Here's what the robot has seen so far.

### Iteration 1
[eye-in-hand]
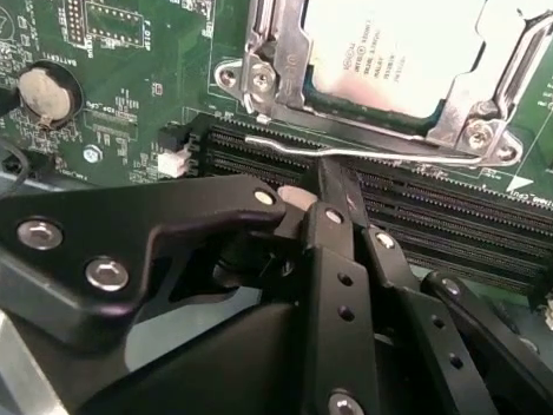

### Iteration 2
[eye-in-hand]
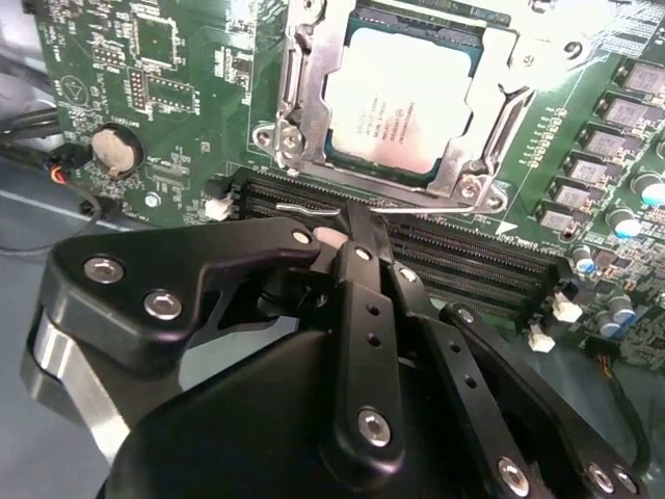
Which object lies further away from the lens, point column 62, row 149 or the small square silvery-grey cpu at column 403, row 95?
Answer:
It would be point column 62, row 149.
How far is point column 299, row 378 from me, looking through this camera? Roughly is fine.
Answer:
Approximately 7 cm.
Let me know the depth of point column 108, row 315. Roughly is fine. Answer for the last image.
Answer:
About 6 cm.
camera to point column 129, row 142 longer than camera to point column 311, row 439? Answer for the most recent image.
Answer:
Yep
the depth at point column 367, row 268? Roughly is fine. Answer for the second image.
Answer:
That's 11 cm.
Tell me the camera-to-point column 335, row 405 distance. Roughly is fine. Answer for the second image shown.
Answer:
I'd estimate 6 cm.
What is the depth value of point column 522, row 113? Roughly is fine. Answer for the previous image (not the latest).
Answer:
It's 14 cm away.
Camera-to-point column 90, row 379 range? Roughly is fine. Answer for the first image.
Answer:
About 7 cm from the camera.
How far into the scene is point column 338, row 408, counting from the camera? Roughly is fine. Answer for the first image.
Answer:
It's roughly 6 cm from the lens.
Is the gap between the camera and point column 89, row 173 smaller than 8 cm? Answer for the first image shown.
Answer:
Nope
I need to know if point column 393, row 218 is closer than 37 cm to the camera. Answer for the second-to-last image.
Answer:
Yep
